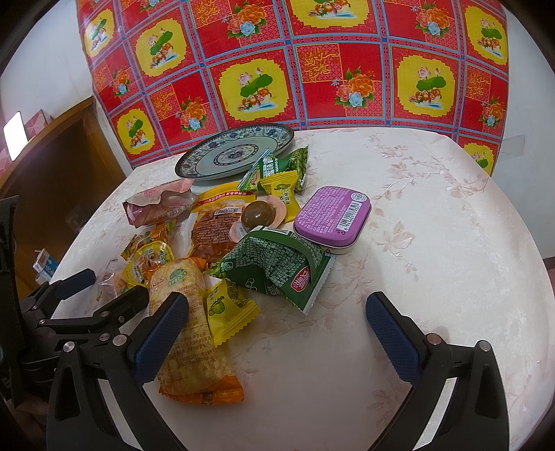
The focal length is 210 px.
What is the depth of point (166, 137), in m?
0.376
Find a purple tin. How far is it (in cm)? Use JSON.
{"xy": [332, 220], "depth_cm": 14.2}
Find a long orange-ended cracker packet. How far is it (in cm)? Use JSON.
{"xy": [195, 373], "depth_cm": 8.5}
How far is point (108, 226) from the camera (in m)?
0.244
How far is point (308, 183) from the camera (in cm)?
20.9
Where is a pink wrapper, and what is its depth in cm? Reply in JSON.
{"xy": [162, 202], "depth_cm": 17.2}
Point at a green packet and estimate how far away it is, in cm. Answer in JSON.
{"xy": [274, 262], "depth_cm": 11.0}
